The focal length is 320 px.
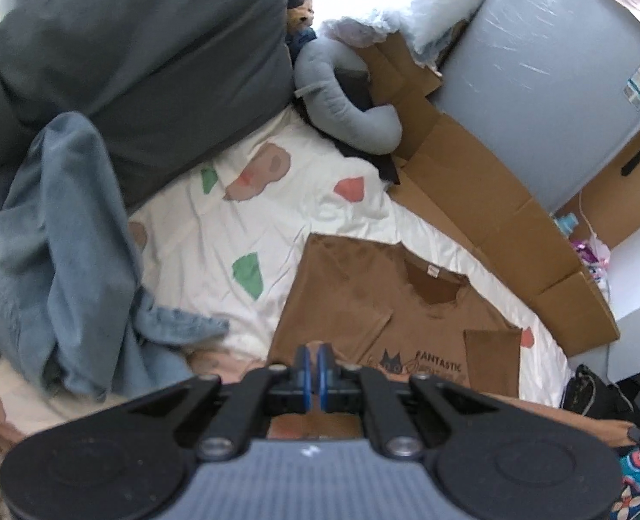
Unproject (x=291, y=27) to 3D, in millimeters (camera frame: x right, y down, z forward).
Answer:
(-54, -475, 522)

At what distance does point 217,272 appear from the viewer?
1.551 ft

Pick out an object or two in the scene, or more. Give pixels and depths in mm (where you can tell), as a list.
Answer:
- grey cabinet (551, 60)
- dark grey cushion (142, 60): 313 mm
- grey neck pillow (348, 107): 576 mm
- brown T-shirt (383, 310): 546 mm
- blue denim garment (60, 250): 243 mm
- cream patterned bedsheet (228, 228): 518 mm

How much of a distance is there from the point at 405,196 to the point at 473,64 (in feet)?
1.226

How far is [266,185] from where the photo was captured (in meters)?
0.579

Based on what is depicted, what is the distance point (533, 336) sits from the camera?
2.214ft

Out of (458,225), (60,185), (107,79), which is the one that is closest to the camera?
(60,185)

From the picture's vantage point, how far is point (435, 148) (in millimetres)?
715

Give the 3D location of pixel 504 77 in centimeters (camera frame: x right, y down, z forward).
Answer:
(40.6, -40.2, 52.6)

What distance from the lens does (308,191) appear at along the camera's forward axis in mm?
585

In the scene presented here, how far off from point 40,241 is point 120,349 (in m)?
0.158

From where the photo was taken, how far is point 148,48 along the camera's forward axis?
30.8cm

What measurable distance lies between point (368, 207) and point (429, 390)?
0.576 metres

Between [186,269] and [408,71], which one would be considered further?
[408,71]

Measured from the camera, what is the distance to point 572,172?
55.5 cm

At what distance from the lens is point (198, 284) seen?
45.6cm

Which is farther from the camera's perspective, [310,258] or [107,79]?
[310,258]

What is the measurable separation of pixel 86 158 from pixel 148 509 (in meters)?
0.372
